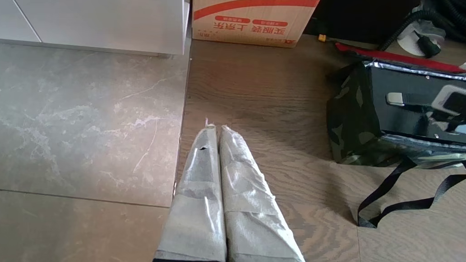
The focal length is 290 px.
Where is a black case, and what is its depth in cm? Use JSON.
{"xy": [410, 115], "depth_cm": 60.9}
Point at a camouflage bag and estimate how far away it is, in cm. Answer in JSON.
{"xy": [352, 119], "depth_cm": 65.7}
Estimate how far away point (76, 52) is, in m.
0.834
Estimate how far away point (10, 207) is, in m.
0.671
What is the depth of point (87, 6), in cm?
58.5
